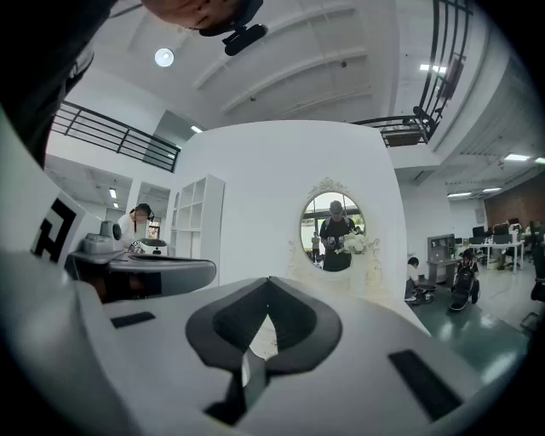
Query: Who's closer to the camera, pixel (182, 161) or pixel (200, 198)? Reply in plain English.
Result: Between pixel (200, 198) and pixel (182, 161), the nearer to the camera turns out to be pixel (200, 198).
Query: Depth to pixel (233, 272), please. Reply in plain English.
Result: The picture puts pixel (233, 272) at a depth of 3.8 ft.
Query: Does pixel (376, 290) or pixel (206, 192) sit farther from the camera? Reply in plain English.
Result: Comparing pixel (376, 290) with pixel (206, 192), the object at greater depth is pixel (206, 192).
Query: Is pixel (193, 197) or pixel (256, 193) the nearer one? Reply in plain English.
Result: From the camera's viewpoint, the closer of pixel (193, 197) and pixel (256, 193) is pixel (256, 193).
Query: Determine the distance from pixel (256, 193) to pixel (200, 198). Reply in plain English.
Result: A straight line from pixel (256, 193) to pixel (200, 198) would be 2.4 ft long.
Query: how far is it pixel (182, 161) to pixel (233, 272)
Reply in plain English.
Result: The estimated distance from pixel (233, 272) to pixel (182, 161) is 9.4 ft.
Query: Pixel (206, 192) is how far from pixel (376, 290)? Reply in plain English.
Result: The actual distance between pixel (376, 290) and pixel (206, 192) is close to 5.3 ft.
